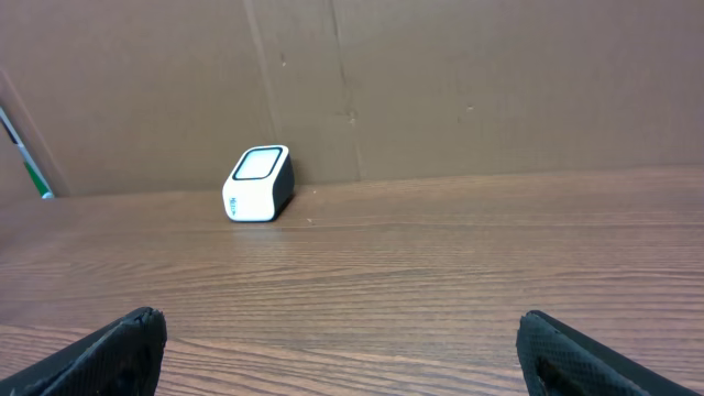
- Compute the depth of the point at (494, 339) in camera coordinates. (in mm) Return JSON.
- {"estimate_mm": 304}
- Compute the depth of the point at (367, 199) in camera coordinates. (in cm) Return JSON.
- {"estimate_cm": 58.5}
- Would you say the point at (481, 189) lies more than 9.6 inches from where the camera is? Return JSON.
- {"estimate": true}
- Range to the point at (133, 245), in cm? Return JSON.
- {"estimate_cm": 57.1}
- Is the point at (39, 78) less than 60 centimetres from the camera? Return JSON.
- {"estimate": false}
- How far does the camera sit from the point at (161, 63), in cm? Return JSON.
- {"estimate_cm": 66.2}
